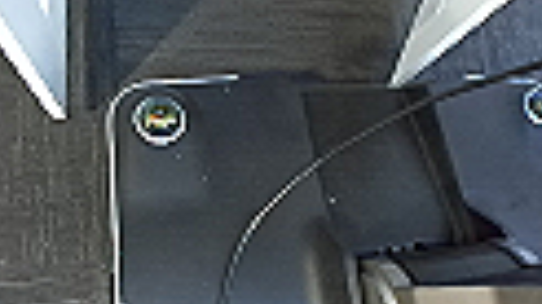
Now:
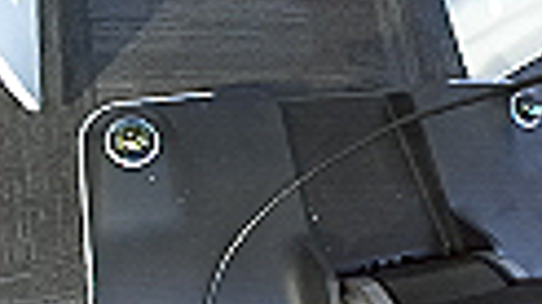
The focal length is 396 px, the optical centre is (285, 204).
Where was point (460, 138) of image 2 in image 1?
[474, 131]
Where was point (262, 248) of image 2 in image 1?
[281, 227]
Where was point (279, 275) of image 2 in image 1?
[298, 253]
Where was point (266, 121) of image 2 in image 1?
[288, 106]
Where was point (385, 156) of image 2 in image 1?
[401, 146]
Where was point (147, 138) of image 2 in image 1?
[174, 116]
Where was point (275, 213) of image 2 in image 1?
[295, 193]
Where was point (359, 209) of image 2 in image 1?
[374, 195]
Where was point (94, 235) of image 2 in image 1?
[121, 206]
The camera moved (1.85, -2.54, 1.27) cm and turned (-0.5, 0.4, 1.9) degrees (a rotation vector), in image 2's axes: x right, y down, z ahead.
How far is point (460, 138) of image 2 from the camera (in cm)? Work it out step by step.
In image 1: (474, 131)
Lens distortion: small
Corrected for the turn = (474, 131) rotated by (0.5, -0.4, -1.9) degrees = (468, 121)
Disparity in y = 121 - 138 = -17 px
Pixels from centre = 121 - 204 = -83 px
Depth = (focal length * move down - pixels from centre * move ahead) / disparity = (396 * (-2.54) - (-83) * 1.27) / (-17) = (-1005.84 - (-105.41)) / (-17) = -900.43 / (-17) = 53.0 cm
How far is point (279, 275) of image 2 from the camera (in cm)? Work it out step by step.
In image 1: (298, 253)
Lens distortion: small
Corrected for the turn = (298, 253) rotated by (0.5, -0.4, -1.9) degrees = (297, 249)
Disparity in y = 249 - 275 = -26 px
Pixels from centre = 249 - 204 = 45 px
Depth = (focal length * move down - pixels from centre * move ahead) / disparity = (396 * (-2.54) - 45 * 1.27) / (-26) = (-1005.84 - 57.15) / (-26) = -1062.99 / (-26) = 40.9 cm
